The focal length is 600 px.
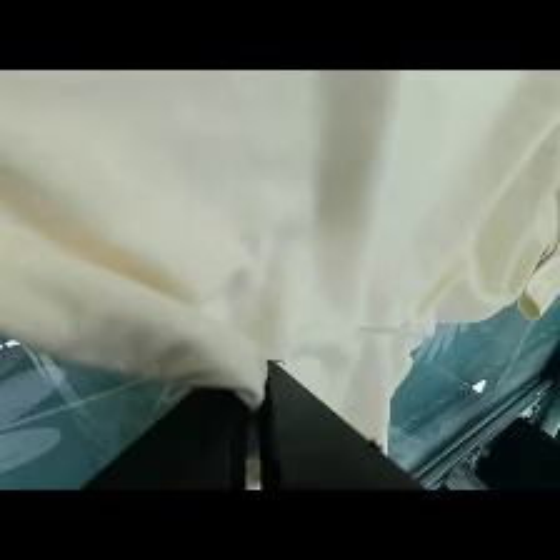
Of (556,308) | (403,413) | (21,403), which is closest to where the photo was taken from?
(21,403)

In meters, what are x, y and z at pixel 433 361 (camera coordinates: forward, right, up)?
(0.368, 0.106, -0.044)

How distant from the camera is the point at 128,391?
7.08 inches

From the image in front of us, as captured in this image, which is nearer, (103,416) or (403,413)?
(103,416)

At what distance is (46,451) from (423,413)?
0.954 feet

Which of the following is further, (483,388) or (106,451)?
(483,388)

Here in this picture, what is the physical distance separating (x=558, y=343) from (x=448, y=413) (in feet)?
0.78

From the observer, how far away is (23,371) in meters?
0.15

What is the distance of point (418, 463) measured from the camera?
45.4 centimetres

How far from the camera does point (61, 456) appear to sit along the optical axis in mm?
174

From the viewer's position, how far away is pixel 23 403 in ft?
0.51

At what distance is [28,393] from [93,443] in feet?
0.11

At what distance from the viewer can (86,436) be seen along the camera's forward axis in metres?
0.18

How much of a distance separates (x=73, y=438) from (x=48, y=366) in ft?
0.10

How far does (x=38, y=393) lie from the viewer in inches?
6.23

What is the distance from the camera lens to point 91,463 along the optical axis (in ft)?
0.60

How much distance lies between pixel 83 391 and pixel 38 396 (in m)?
0.01

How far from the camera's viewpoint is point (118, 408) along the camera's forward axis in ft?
0.59

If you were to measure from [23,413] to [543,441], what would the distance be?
0.50 metres

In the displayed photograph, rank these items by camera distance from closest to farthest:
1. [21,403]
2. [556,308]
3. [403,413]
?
[21,403], [403,413], [556,308]

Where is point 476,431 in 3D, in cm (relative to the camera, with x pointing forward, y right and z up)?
(52.5, 18.8, -12.4)

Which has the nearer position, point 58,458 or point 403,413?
point 58,458

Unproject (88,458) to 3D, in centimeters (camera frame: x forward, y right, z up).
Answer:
(18.2, -5.2, -5.1)
